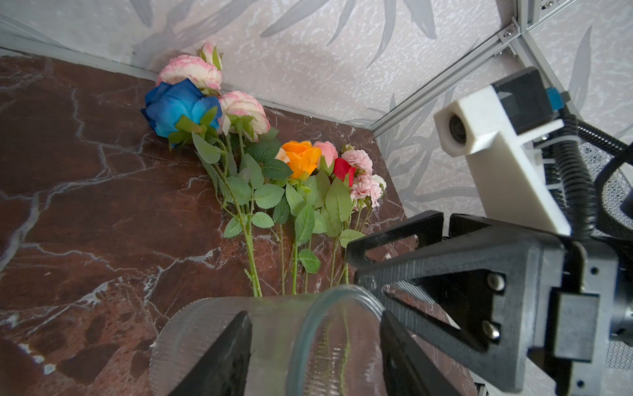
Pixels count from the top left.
Question: wrist camera vertical offset from the gripper axis to the blue rose near (179, 99)
Use centimetres. Format: JSON Positive means up.
Answer: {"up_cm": 6.9}

Question: Is the blue rose near (179, 99) sitting left or right of the fingertips? Format: JSON
Answer: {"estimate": "left"}

Question: how far is the pink flower near (188, 66) off the gripper centerline, left or right (centimetres)? Format: JSON Count right as positive.
Answer: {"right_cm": -14.4}

Question: camera to the pink flower near (188, 66) distance pls
Use centimetres. Format: JSON
Answer: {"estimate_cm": 25.8}

Question: For the tool to point directly at the pink flower near (188, 66), does it move up or down in the camera picture? Format: JSON
Answer: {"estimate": "up"}

Question: depth from camera for the blue rose near (179, 99)
Use centimetres. Format: JSON
Answer: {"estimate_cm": 23.3}

